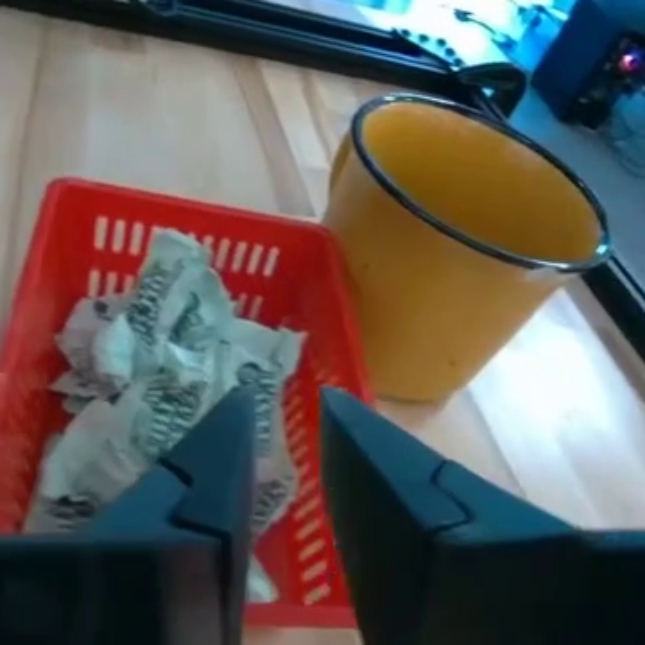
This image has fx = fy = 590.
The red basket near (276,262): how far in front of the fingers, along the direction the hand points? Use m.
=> Looks like 0.139 m.
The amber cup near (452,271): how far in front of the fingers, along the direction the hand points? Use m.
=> Looks like 0.102 m.
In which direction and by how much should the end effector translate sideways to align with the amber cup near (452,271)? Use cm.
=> It comes to 6.3 cm to the right.
